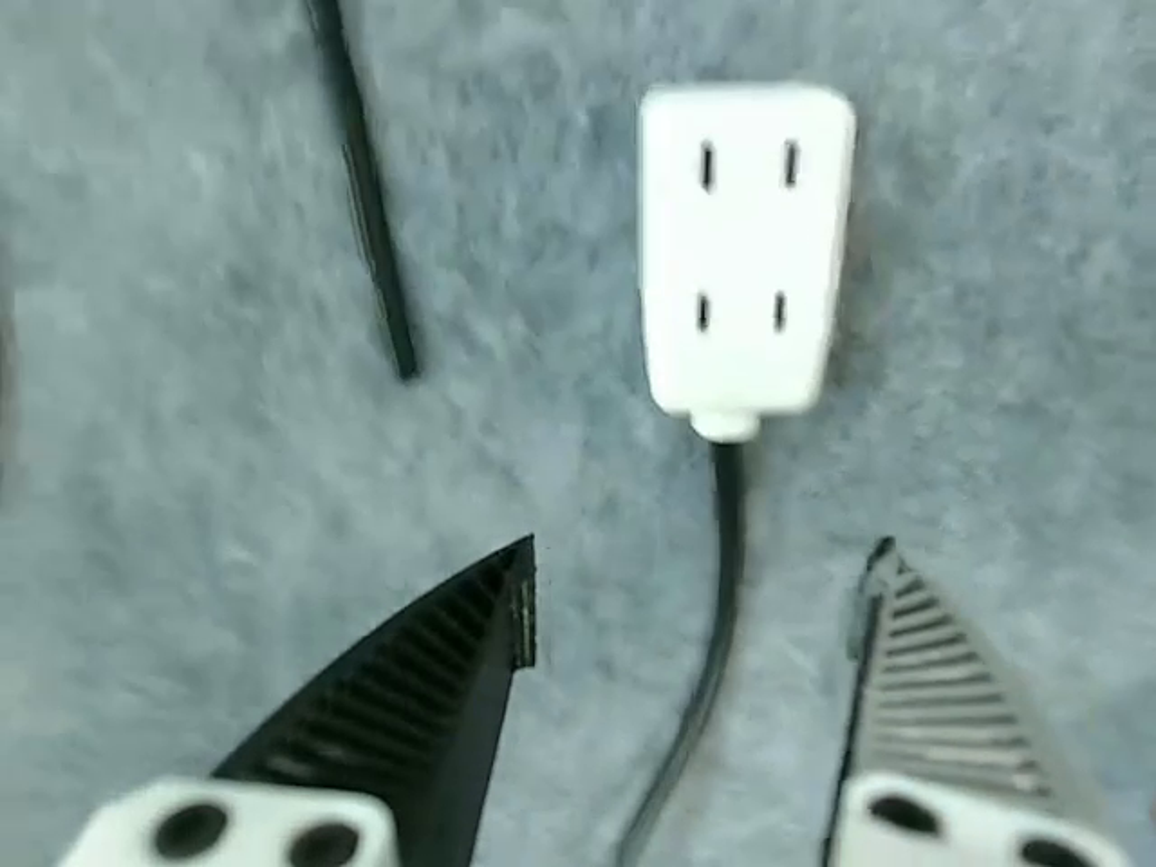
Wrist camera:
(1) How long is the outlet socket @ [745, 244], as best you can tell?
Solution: Around 5.7 cm
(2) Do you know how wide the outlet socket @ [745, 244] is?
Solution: Around 3.0 cm
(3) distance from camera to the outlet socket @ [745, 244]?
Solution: Around 12.2 cm
